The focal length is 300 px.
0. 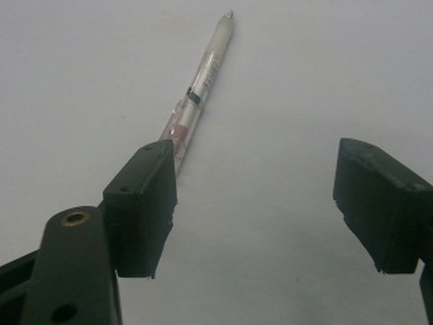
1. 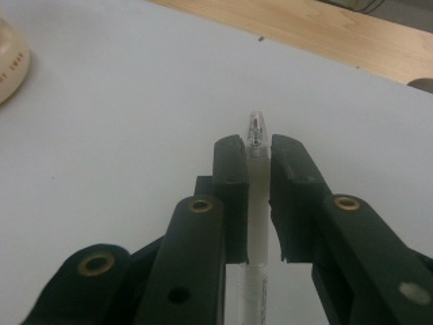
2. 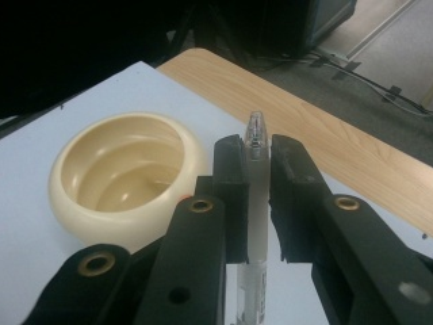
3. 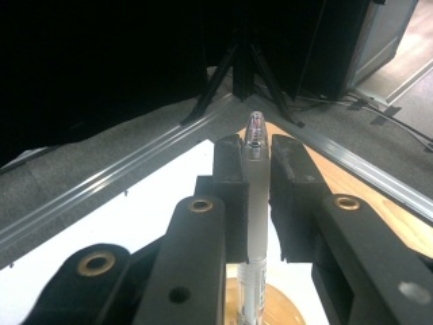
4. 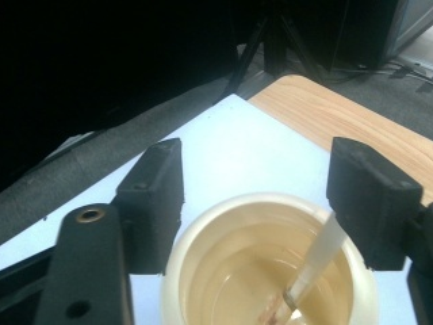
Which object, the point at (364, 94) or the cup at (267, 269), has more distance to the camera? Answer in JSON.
{"answer": "point at (364, 94)"}
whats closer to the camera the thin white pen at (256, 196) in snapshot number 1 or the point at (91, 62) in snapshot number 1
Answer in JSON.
{"answer": "thin white pen at (256, 196) in snapshot number 1"}
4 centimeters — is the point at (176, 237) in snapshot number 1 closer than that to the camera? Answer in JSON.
{"answer": false}
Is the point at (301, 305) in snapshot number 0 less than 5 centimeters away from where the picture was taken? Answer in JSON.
{"answer": false}
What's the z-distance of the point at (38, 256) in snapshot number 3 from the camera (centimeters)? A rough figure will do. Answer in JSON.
{"answer_cm": 30}
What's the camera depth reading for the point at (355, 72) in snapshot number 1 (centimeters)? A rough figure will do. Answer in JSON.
{"answer_cm": 22}
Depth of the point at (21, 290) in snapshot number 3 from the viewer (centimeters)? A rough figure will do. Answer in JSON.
{"answer_cm": 28}
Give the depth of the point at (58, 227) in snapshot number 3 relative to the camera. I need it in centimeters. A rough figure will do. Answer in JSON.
{"answer_cm": 111}
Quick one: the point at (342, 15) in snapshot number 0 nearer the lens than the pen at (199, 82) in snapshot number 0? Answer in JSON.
{"answer": false}
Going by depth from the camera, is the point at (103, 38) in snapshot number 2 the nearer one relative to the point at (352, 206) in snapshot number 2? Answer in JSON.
{"answer": false}
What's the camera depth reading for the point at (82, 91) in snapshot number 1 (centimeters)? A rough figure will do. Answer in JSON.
{"answer_cm": 24}
